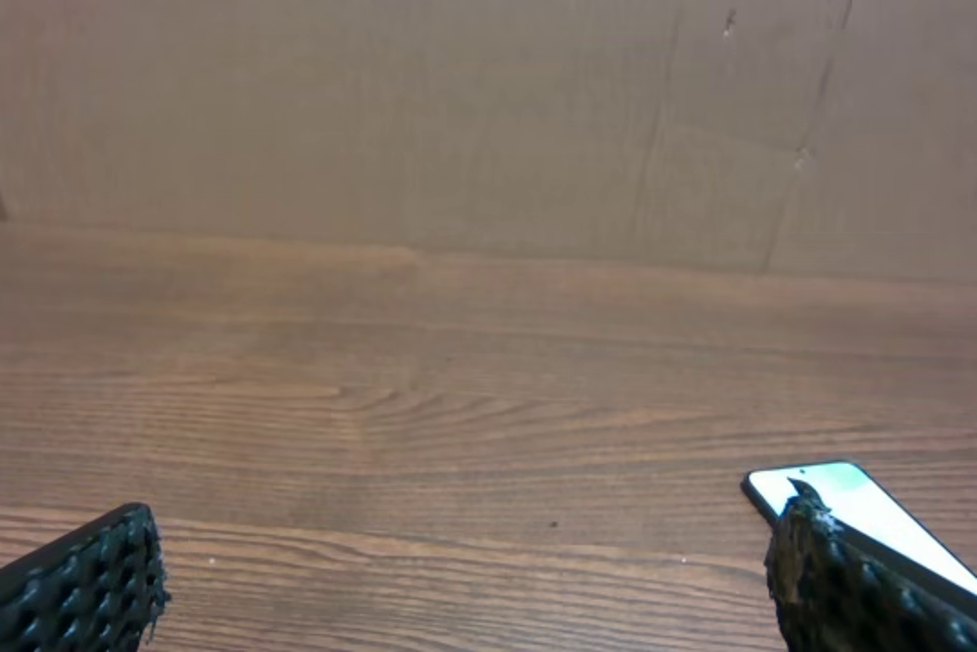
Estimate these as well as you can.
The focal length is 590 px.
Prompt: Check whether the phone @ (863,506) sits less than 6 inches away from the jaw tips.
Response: No.

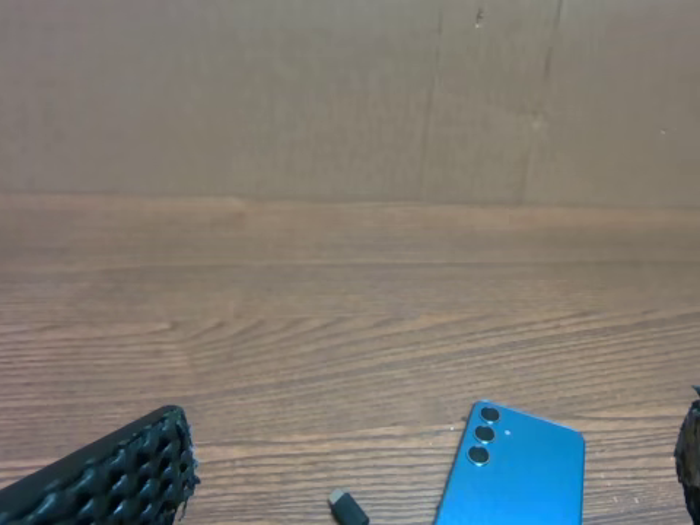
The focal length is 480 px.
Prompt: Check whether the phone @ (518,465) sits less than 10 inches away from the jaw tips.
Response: Yes.

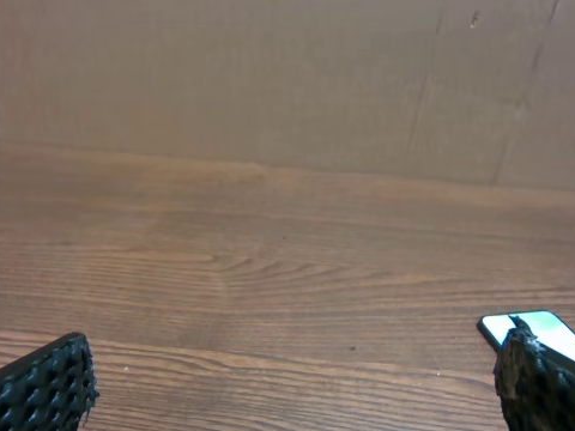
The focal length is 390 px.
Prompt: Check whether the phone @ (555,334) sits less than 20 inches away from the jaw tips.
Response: Yes.

